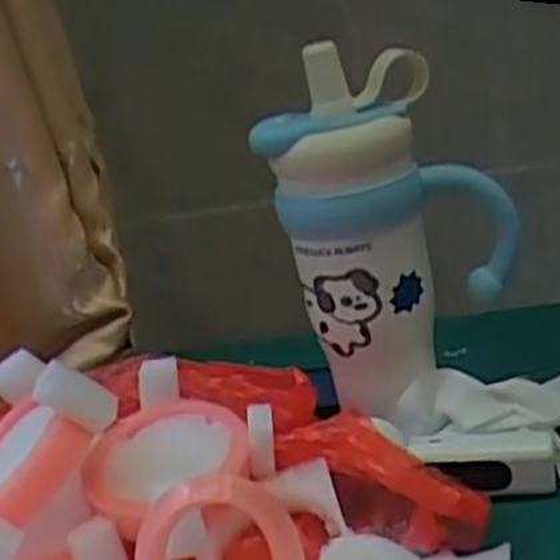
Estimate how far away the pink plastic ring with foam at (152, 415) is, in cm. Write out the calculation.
Edge pixels: (238, 416), (125, 537)
True size: about 10.2 cm
Apparent size = sqrt((238 - 125)^2 + (537 - 416)^2) = 166 px
Focal length: about 940 px
Distance from the camera = focal length * true size / apparent size = 940 * 10.2 / 166 = 57.8 cm
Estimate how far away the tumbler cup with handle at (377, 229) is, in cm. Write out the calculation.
Edge pixels: (318, 41), (435, 369)
True size: about 25.1 cm
Apparent size = sqrt((435 - 318)^2 + (369 - 41)^2) = 348 px
Distance from the camera = focal length * true size / apparent size = 940 * 25.1 / 348 = 67.8 cm
